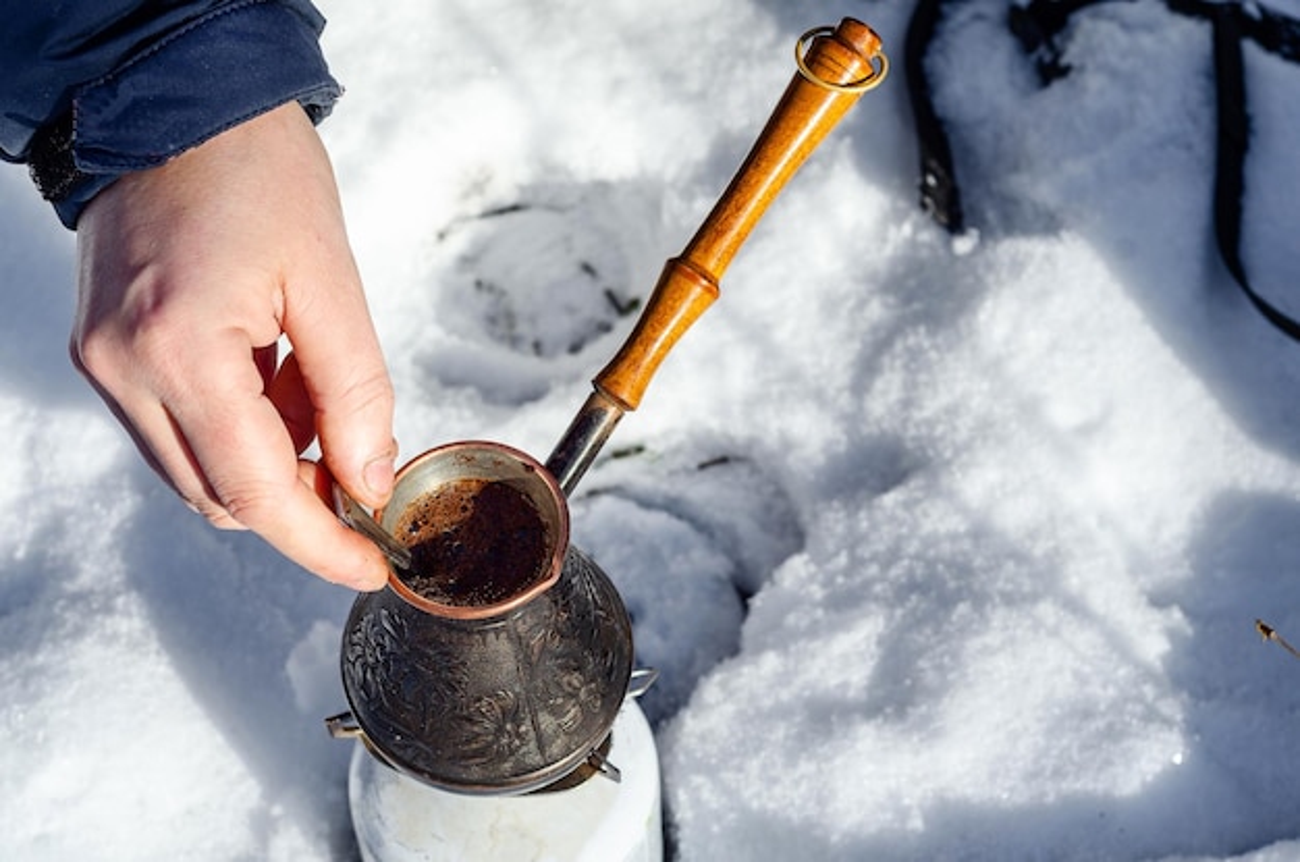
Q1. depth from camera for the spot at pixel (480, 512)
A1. Approximately 54.9 centimetres

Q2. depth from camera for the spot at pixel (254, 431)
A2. Approximately 53.7 centimetres

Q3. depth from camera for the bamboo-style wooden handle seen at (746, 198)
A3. Approximately 54.5 centimetres

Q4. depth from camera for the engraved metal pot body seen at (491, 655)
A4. Approximately 55.3 centimetres

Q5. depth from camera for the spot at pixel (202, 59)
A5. Approximately 57.4 centimetres

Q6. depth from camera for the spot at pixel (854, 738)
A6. Approximately 71.3 centimetres

